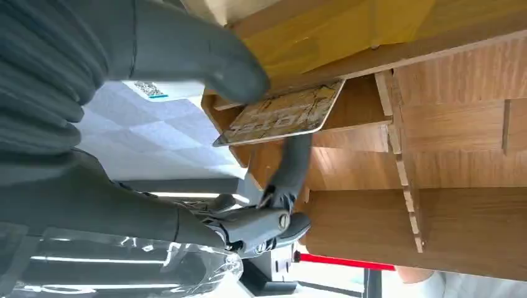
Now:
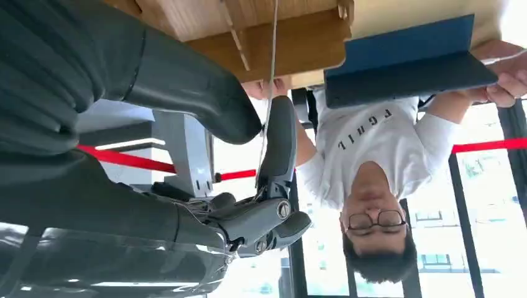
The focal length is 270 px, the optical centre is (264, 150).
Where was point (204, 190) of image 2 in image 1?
[282, 272]
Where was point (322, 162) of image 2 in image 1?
[443, 284]
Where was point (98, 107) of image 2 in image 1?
[196, 160]
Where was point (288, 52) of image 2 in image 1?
[491, 214]
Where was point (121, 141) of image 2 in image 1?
[209, 192]
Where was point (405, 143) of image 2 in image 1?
out of view
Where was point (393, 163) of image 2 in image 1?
out of view
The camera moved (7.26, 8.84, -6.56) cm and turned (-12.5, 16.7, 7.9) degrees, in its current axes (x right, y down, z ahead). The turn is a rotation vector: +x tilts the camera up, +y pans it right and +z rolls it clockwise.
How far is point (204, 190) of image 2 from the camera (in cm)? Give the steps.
In image 1: (282, 272)
Lens distortion: small
Without the rotation = (282, 272) rotated by (12.5, -16.7, -7.9) degrees = (216, 210)
Shift in y = 210 - 190 = 20 px
Pixels from centre = 210 - 150 = 60 px
Depth = (focal length · move down - pixels from centre · move ahead) / shift = (270 · 8.84 - 60 · (-6.56)) / 20 = (2386.8 - (-393.6)) / 20 = 2780.4 / 20 = 139.0 cm
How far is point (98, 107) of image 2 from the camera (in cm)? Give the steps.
In image 1: (196, 160)
Lens distortion: small
Without the rotation = (196, 160) rotated by (12.5, -16.7, -7.9) degrees = (99, 114)
Shift in y = 114 - 107 = 7 px, too small to triangulate
Depth by eye ≈ 278.4 cm
